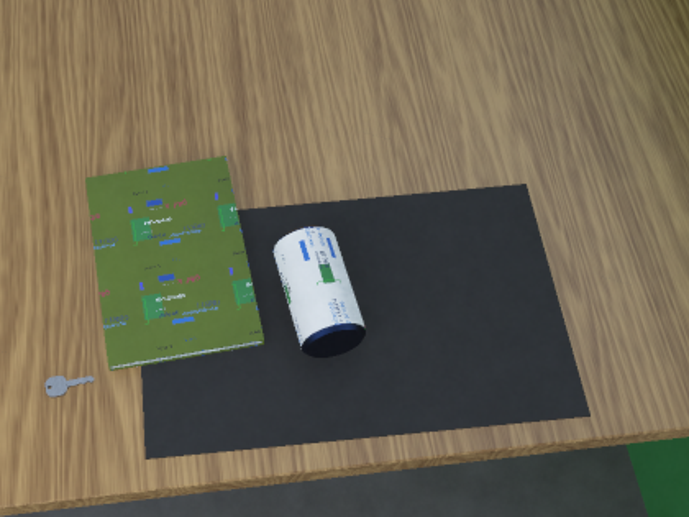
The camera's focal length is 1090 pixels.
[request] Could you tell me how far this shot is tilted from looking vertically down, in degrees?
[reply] 30
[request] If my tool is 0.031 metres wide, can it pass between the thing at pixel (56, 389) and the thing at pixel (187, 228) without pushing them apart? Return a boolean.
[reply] False
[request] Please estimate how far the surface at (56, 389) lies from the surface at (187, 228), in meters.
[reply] 0.221
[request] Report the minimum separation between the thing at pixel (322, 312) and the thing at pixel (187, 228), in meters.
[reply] 0.030
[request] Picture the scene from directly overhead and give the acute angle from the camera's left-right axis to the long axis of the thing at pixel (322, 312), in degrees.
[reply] 74
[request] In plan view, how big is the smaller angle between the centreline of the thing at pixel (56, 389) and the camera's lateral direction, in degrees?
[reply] 14
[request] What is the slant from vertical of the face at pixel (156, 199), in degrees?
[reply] 90
